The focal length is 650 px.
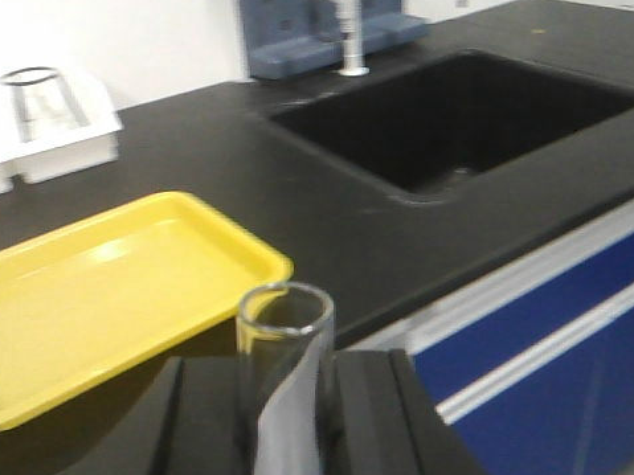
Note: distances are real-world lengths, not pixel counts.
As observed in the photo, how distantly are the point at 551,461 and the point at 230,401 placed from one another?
1.079 metres

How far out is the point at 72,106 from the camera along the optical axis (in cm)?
98.3

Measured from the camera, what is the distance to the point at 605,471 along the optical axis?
1221mm

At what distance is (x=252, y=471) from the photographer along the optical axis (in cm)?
9.9

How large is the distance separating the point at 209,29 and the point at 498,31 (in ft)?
2.004

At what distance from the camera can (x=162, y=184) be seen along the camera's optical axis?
885 millimetres

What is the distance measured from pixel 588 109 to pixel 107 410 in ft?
3.107

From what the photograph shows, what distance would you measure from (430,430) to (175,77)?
118.0 cm

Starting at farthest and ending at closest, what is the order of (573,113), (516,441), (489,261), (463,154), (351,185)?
(463,154), (573,113), (516,441), (351,185), (489,261)

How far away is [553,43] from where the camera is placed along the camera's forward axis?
1.302 meters

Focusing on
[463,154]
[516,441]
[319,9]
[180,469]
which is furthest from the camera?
[463,154]

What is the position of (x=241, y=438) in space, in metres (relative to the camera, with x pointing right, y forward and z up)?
(-0.011, 0.097, -0.030)

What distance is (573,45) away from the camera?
1277 mm

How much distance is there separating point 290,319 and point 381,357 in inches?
0.69

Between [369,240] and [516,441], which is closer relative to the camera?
[369,240]

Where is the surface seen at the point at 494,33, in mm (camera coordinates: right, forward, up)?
(368, 1383, 425)

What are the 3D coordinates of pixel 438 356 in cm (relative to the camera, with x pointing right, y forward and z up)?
(13.8, 74.9, -13.6)

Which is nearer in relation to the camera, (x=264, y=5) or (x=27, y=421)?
(x=27, y=421)

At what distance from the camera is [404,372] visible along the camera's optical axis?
0.109 m

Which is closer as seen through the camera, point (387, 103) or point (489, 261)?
point (489, 261)

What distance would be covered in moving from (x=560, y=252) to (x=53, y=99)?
0.744 m

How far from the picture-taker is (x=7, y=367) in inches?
23.09

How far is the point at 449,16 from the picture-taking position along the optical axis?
1511 millimetres
